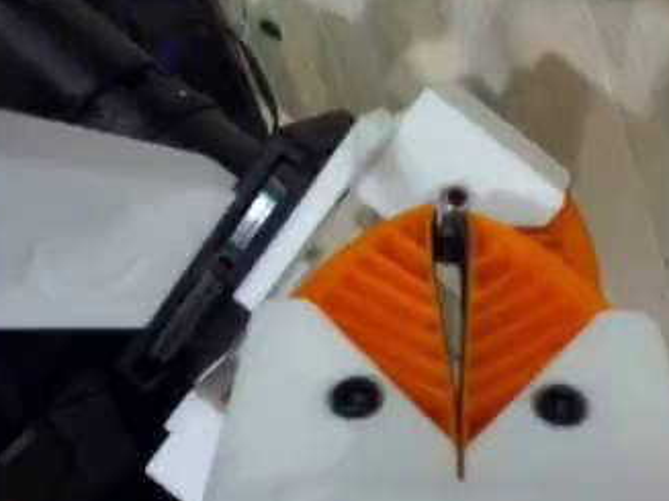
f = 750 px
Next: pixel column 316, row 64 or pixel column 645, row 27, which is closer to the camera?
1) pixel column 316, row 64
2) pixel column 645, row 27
2
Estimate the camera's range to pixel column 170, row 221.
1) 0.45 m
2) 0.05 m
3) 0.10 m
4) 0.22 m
4
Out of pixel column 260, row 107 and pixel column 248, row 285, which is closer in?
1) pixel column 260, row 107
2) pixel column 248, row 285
2
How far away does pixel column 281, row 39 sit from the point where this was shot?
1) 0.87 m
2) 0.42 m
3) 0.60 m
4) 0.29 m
2
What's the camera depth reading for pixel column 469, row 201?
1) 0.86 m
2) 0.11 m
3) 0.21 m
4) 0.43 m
3
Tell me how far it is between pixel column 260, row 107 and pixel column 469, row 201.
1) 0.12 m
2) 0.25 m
2
